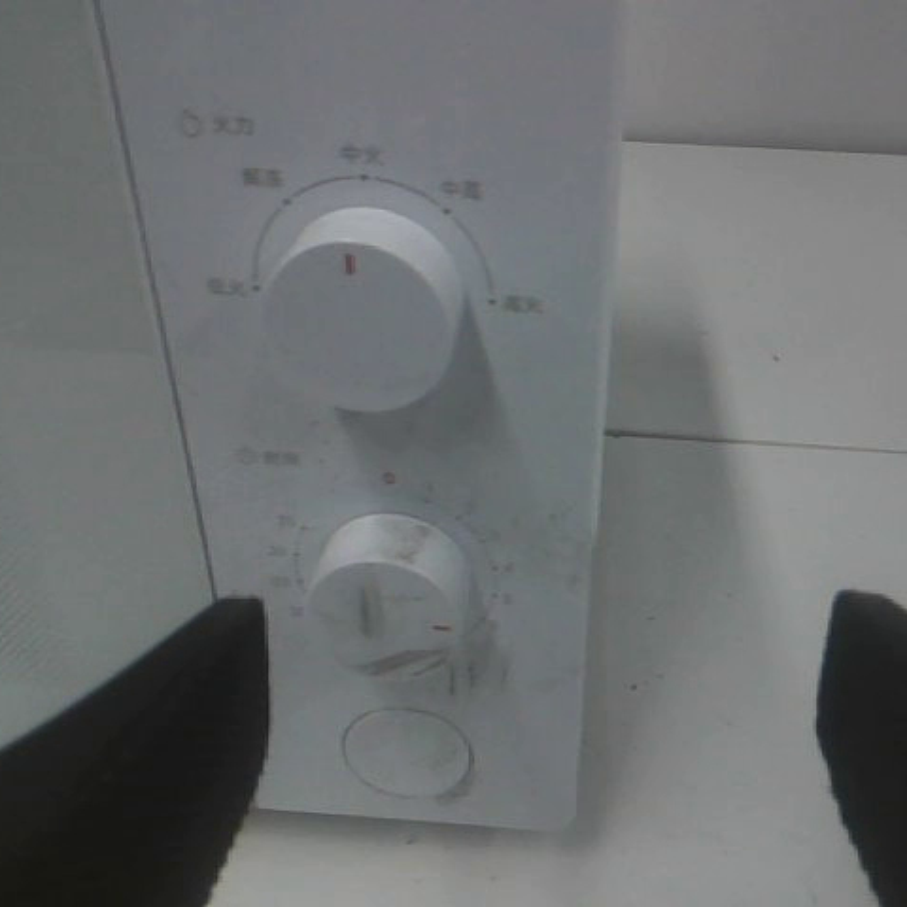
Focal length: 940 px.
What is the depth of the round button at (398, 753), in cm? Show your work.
True size ≈ 3.5 cm
Edge pixels: (344, 753), (469, 753)
Size in pixels = 469 − 344 = 125 px
Distance from the camera = focal length × true size / size in pixels = 940 × 3.5 / 125 = 26.3 cm
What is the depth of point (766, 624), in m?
0.382
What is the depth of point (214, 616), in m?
0.109
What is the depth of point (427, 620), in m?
0.214
